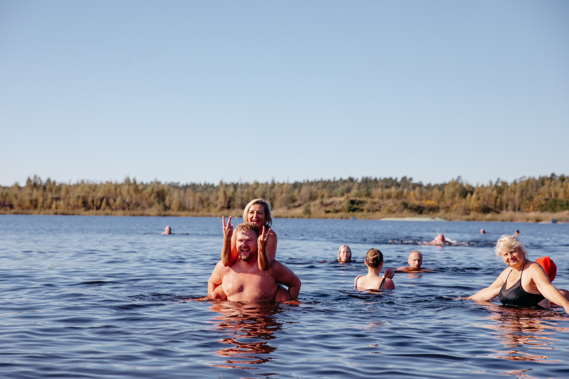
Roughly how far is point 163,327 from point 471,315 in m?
5.26

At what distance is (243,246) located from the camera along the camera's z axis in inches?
323

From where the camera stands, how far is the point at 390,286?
11.2 metres

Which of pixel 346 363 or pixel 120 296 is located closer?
pixel 346 363

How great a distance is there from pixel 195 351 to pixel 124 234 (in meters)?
35.1

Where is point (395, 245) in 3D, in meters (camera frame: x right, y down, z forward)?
(6.54, 3.32, 29.44)

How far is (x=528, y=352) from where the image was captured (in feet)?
21.0

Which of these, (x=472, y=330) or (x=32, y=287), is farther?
(x=32, y=287)

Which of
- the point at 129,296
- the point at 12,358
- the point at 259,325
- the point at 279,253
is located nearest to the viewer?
the point at 12,358

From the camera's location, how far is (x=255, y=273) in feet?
28.3

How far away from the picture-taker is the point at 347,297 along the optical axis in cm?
1056

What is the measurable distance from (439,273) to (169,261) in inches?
377

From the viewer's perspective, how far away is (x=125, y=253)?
2161cm

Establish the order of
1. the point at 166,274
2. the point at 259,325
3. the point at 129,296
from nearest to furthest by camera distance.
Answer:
1. the point at 259,325
2. the point at 129,296
3. the point at 166,274

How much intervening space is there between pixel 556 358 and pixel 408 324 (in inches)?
91.8

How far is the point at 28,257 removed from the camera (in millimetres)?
18828

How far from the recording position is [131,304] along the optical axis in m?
9.32

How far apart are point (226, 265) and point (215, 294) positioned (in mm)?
1040

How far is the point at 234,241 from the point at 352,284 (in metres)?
5.18

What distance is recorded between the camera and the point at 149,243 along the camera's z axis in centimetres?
2886

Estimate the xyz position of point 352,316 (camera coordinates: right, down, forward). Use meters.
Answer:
(1.17, 2.20, 8.62)

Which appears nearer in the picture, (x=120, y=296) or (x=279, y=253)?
(x=120, y=296)

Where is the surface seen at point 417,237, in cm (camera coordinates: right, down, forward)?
(1098, 397, 4112)
